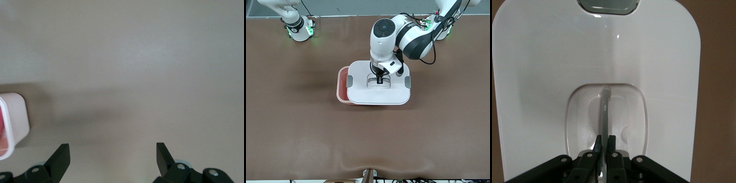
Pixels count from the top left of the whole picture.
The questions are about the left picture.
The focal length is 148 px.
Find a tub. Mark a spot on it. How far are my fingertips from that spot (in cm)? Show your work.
Where the fingertips would meet: at (113, 145), depth ≈ 16.4 cm
Tub: at (11, 122), depth ≈ 49.2 cm
Ahead = object depth - fingertip depth = 49.2 - 16.4 = 32.8 cm
Right of the fingertips ≈ -36.3 cm
Down from the fingertips ≈ 4.2 cm
Total distance = sqrt(ahead^2 + right^2 + down^2) = sqrt(32.8^2 + (-36.3)^2 + 4.2^2) = 49.1 cm
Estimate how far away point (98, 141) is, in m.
0.64
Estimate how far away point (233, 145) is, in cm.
63.4
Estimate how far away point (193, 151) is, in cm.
64.0
